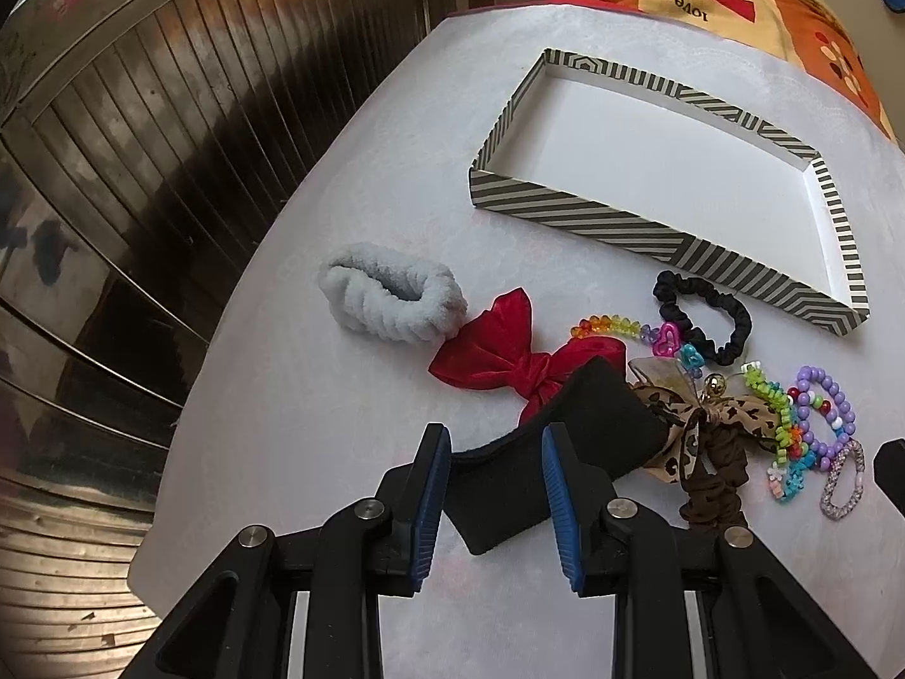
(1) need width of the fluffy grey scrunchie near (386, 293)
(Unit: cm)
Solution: 4.5 cm
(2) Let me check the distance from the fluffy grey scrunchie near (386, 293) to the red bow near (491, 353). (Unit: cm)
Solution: 6.4 cm
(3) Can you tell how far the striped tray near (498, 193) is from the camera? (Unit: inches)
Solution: 9.8 in
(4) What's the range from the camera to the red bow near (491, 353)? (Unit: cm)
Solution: 20.9 cm
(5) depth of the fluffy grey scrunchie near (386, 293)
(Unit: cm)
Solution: 19.2 cm
